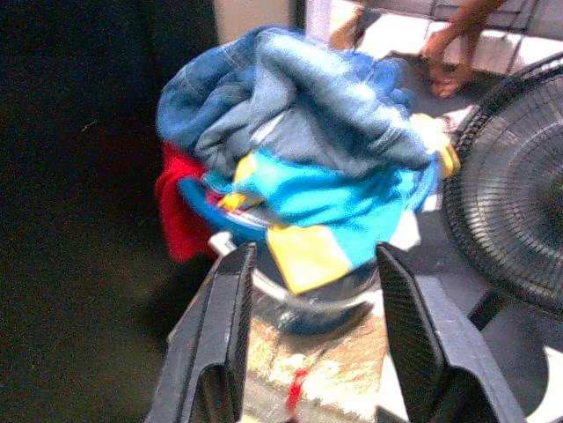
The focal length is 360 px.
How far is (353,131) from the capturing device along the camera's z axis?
0.941 feet

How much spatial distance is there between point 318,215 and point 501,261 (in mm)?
334

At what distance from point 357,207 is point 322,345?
32.4 centimetres

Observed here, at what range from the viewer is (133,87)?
0.408 m

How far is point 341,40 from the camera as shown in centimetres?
146.2

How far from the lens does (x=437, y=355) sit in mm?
70

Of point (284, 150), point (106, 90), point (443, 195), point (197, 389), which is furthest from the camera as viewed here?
point (443, 195)

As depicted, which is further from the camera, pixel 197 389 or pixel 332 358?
pixel 332 358

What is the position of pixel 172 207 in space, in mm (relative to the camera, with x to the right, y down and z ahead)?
(-131, -1, 426)

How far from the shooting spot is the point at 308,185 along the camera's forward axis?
0.308 meters

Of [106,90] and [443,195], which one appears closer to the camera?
[106,90]

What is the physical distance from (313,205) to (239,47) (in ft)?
0.583

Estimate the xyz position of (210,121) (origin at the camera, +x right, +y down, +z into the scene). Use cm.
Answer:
(-7.2, -8.7, 35.5)

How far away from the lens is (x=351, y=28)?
1.499 m

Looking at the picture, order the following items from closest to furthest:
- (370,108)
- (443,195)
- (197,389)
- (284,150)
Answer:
(197,389)
(370,108)
(284,150)
(443,195)

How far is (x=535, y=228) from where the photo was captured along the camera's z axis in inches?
18.20

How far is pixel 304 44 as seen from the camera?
11.19 inches

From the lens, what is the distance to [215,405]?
0.070m

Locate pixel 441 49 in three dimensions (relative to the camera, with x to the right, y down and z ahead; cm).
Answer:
(64.1, -63.9, 142.6)

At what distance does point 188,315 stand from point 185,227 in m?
0.389

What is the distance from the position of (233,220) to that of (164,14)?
0.871 ft

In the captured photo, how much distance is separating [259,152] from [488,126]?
13.02 inches

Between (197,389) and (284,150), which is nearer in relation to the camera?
(197,389)
